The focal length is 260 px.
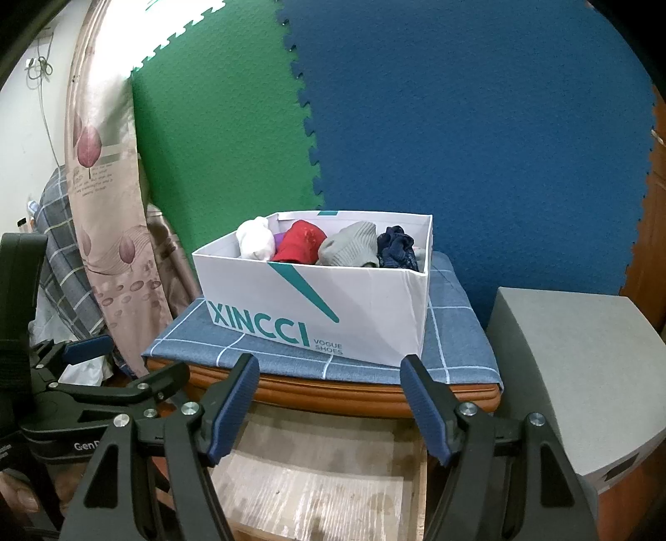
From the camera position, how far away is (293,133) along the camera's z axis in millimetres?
521

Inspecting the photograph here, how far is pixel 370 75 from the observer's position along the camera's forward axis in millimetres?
390

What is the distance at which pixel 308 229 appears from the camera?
0.355 meters

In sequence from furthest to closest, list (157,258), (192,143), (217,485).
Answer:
(157,258)
(192,143)
(217,485)

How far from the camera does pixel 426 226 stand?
0.374 metres

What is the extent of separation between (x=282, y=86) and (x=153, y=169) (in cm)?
54.8

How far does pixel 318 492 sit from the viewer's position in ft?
1.018

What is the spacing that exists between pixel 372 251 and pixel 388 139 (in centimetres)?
32.7

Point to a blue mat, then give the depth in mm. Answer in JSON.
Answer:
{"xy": [478, 145], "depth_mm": 412}

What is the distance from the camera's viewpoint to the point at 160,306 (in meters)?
0.660

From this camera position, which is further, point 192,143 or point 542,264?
point 192,143

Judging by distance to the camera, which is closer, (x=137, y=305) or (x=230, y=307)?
(x=230, y=307)

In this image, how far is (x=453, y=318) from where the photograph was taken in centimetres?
32.2

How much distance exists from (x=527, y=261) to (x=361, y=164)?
1.559 ft

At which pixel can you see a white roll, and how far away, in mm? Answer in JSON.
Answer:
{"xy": [256, 244], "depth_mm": 314}

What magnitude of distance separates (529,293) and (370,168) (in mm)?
435

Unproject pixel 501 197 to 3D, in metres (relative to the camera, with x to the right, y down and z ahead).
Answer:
(0.390, -0.204, 0.451)

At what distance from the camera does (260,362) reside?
0.878 feet

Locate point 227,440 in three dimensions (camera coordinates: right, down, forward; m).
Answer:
(-0.036, 0.054, 0.074)
